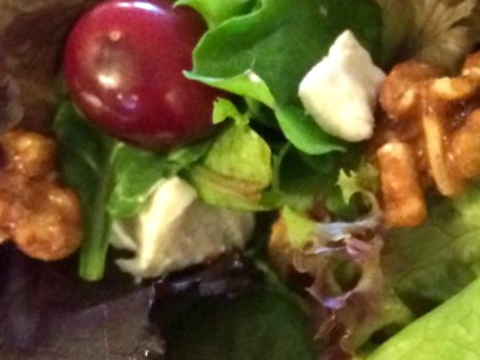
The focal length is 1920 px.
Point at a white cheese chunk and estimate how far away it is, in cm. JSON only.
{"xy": [177, 231], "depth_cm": 24.8}
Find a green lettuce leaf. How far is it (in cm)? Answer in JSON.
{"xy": [443, 356], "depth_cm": 23.0}
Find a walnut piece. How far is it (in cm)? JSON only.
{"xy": [444, 127], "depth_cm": 23.7}
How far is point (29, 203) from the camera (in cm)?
24.9
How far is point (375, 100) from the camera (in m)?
0.244
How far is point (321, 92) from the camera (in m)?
0.238
